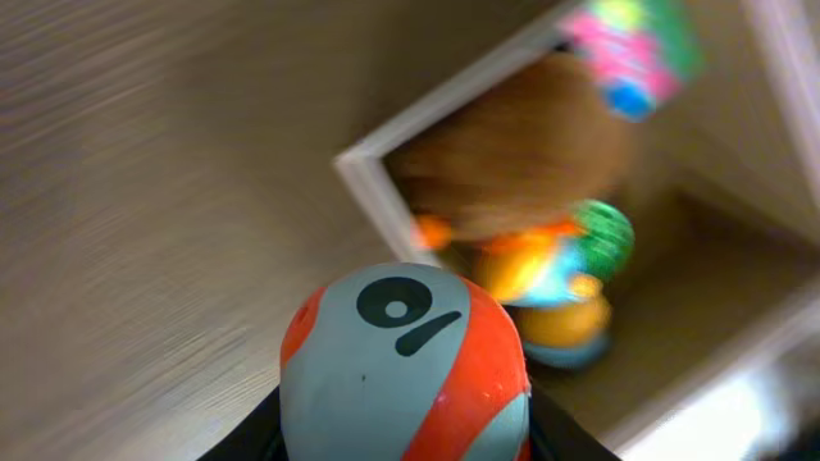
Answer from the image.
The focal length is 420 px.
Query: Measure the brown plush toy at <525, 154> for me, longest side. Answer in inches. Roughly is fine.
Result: about 4 in
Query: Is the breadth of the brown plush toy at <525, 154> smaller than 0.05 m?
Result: no
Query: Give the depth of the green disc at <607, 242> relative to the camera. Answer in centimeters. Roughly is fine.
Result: about 26 cm
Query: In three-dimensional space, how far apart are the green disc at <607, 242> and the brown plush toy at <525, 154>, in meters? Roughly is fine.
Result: about 0.10 m
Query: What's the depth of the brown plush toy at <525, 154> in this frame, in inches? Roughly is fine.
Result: about 8 in
